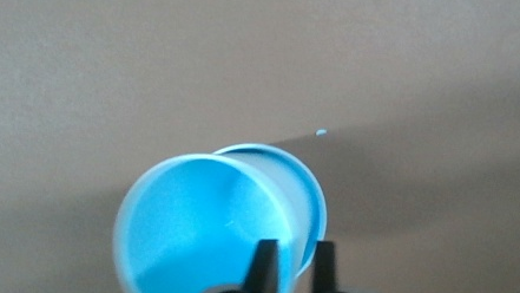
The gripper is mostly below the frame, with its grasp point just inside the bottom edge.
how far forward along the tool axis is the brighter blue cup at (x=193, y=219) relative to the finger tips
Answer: 64 mm
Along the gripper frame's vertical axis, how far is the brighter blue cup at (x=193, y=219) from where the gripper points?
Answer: 3 mm up
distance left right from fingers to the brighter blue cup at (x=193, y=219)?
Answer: 55 mm left
